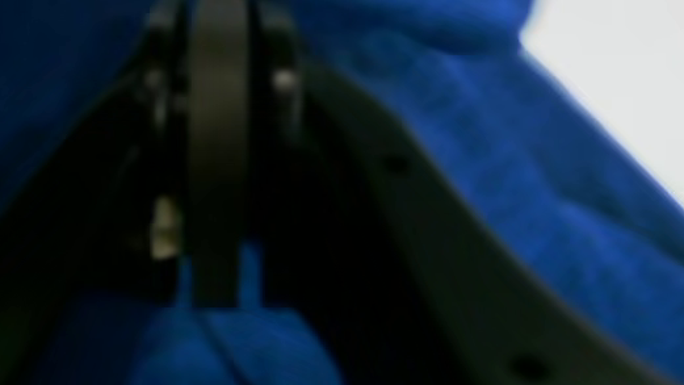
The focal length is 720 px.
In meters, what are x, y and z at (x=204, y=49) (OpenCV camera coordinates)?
(-0.019, -0.020, 0.096)

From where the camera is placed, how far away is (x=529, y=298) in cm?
6.8

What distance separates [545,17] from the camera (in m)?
0.288

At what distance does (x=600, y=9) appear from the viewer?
293mm

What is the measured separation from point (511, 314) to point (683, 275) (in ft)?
0.779

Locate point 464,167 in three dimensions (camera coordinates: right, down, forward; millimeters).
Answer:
(40, -9, 257)

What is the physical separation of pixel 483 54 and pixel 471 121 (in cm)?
2.6

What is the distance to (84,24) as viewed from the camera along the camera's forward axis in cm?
25.0

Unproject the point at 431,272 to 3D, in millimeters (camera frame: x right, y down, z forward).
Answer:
(8, 7, 69)

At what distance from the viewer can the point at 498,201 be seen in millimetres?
263

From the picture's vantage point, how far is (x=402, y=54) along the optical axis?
0.250m

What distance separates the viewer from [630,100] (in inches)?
11.42

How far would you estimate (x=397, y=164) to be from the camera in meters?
0.085

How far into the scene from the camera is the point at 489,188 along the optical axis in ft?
0.859

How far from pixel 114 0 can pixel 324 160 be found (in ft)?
0.644
